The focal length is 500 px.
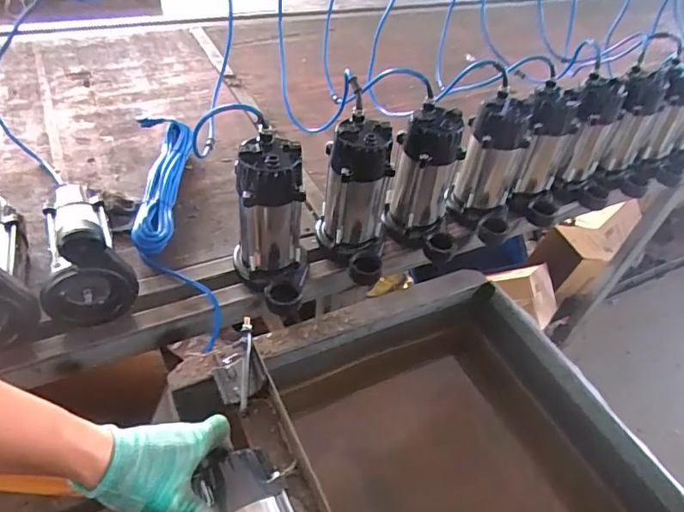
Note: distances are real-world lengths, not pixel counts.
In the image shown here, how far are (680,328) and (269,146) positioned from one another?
1.706 meters

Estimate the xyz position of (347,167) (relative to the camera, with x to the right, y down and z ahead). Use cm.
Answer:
(0.8, -13.0, 73.0)

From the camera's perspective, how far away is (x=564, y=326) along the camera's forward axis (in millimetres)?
1626

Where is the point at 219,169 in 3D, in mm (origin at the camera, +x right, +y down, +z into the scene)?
(-258, -182, 1049)

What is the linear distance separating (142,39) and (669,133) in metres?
1.298

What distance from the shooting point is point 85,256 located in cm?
64.9

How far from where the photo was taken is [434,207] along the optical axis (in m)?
0.869

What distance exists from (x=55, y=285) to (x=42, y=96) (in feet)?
2.225

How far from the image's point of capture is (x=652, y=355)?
1769mm

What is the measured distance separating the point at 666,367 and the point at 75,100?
1982 millimetres

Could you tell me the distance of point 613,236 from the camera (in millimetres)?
1746

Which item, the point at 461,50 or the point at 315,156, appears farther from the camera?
the point at 461,50

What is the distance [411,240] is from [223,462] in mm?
519

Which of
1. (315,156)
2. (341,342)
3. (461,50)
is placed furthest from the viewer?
(461,50)

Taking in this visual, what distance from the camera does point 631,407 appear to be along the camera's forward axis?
1.769 metres

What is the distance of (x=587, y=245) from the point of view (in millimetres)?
1587

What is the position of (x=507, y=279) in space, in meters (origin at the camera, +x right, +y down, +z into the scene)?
(0.494, 0.071, 1.488)

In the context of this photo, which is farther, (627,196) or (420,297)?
(627,196)

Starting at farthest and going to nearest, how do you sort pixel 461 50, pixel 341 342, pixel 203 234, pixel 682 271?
pixel 682 271
pixel 461 50
pixel 203 234
pixel 341 342

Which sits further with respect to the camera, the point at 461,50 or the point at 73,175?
the point at 461,50

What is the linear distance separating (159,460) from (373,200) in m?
0.487

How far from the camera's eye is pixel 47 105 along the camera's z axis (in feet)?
3.594

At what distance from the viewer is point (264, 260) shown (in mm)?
821
